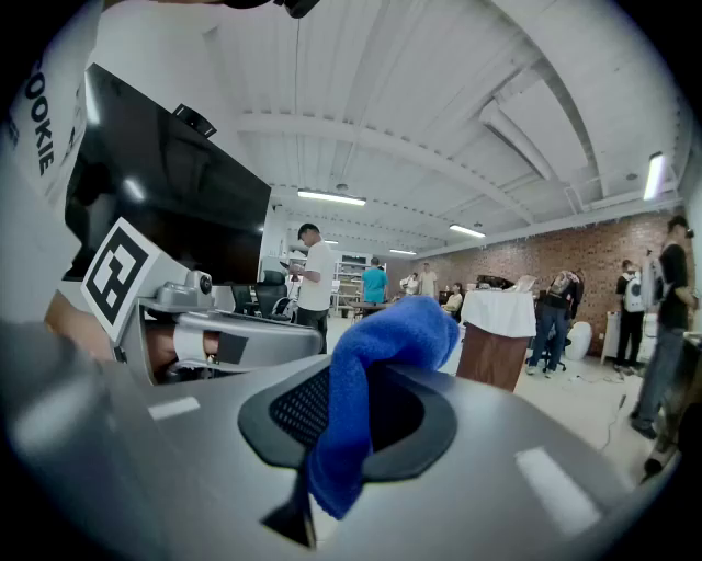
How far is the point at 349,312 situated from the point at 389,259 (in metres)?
2.259

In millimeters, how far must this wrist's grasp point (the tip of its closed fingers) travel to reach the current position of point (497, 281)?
1838

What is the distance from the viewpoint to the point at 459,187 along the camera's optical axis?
2528 millimetres

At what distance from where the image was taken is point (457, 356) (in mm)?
2318

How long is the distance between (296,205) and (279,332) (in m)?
4.418

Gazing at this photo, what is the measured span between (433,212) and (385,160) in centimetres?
206.3

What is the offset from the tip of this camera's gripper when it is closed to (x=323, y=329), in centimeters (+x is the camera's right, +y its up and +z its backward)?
(-30.5, -51.5, -159.0)

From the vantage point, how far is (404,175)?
2518 mm

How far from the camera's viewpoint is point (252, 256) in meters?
0.982

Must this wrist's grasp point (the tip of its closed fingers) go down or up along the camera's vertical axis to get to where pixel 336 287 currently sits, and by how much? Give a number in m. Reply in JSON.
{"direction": "down", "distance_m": 0.315}

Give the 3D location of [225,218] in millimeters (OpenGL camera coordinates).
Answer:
(-694, 313, -749)

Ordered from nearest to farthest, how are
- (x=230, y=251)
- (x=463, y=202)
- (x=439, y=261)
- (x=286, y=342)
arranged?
(x=286, y=342) < (x=230, y=251) < (x=463, y=202) < (x=439, y=261)

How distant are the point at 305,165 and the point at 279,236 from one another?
224.8 centimetres

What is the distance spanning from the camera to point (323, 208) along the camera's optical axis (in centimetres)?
400.6

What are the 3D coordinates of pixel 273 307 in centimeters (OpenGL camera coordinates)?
(-86.2, -34.6, -169.7)

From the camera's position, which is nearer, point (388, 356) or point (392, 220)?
point (388, 356)

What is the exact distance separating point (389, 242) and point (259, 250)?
15.959 feet

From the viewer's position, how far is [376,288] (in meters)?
2.895

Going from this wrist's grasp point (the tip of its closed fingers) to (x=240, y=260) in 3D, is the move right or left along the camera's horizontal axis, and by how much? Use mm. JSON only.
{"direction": "left", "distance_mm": 669}

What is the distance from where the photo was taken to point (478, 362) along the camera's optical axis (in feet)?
2.649

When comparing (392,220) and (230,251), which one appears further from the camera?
(392,220)

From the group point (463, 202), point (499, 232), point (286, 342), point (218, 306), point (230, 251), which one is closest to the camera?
point (286, 342)

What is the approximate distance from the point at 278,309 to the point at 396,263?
4652 millimetres

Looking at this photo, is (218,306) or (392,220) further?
(392,220)

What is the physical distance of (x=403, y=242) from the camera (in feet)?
17.336

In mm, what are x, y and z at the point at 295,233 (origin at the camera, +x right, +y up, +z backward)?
(-1728, 1277, -4809)

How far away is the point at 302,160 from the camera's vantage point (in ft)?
7.503
